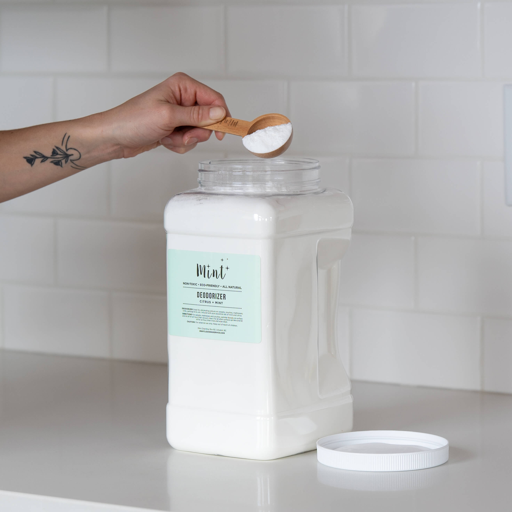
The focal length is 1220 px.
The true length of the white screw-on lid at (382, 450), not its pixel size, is 11 centimeters.
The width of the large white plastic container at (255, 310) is 14 centimeters.
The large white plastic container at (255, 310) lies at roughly 103 centimeters from the camera.
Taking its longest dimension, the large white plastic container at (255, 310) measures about 26 centimeters.
